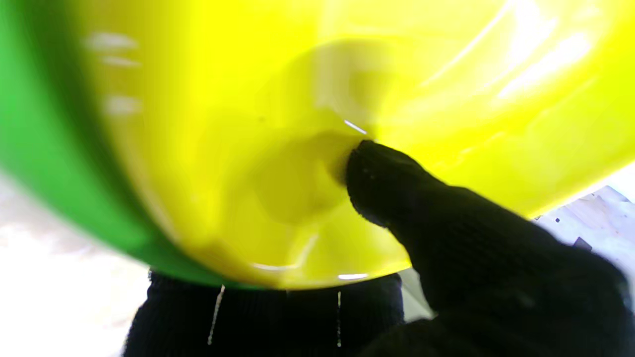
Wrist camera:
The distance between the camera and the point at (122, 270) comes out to 4.7in.
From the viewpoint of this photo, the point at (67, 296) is 4.4in away.
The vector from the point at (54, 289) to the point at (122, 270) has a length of 0.9in.
